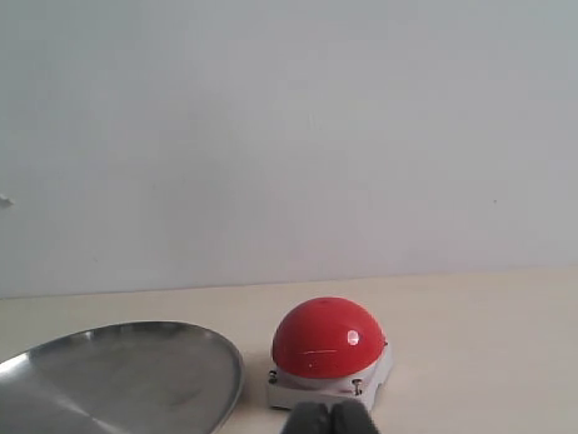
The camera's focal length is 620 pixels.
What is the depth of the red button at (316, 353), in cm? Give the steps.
Actual span ≈ 9.8 cm
Edges: (270, 353), (392, 353)
Span in the image = 392 - 270 = 122 px
Distance = focal length * actual span / span in the image = 620 * 9.8 / 122 = 49.8 cm
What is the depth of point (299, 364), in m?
0.466
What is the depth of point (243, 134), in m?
0.647
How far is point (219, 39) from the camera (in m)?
0.605
